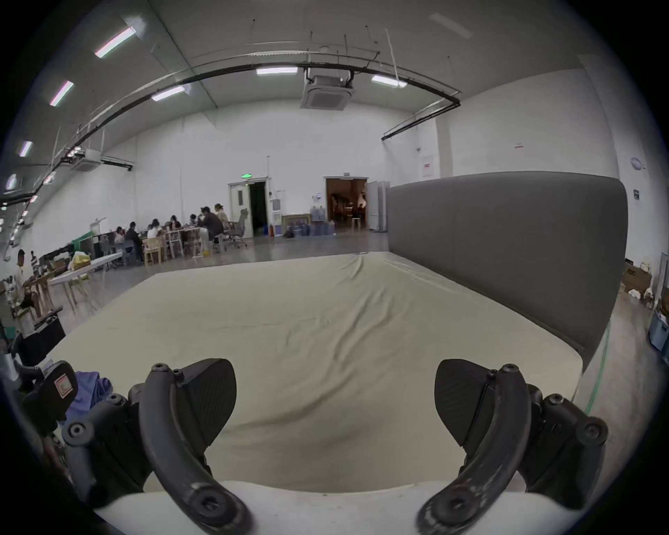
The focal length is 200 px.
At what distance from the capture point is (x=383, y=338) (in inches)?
20.29

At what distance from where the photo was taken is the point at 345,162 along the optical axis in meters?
6.758

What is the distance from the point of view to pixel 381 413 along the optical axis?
0.955ft

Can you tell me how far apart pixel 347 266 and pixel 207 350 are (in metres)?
0.898

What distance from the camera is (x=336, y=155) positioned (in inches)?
259.90

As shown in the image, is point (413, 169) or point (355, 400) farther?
point (413, 169)

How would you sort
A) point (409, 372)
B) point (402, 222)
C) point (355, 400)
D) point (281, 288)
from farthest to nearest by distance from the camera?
point (402, 222)
point (281, 288)
point (409, 372)
point (355, 400)

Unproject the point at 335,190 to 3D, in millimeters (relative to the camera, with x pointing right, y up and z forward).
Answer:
(20, 3110, 7588)

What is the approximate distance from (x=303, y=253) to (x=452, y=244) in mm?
3628

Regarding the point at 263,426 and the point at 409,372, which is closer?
the point at 263,426

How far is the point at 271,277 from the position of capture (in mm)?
1052

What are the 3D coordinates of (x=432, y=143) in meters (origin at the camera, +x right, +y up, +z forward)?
(3.907, 4.939, 6.264)

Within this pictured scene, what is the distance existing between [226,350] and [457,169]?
28.670ft

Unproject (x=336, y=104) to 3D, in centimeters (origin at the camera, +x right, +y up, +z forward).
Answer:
(5.0, 361.6, 342.7)

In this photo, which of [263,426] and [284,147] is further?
[284,147]

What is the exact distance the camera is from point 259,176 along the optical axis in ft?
20.335

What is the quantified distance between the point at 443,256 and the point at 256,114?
789.8 cm

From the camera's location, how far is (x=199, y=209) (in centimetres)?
593.6

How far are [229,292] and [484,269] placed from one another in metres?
1.140

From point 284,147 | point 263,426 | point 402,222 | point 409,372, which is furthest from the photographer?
point 284,147

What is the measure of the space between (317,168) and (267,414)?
7419mm

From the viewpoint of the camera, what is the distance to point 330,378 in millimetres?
386

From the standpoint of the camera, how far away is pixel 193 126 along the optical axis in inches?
193.30
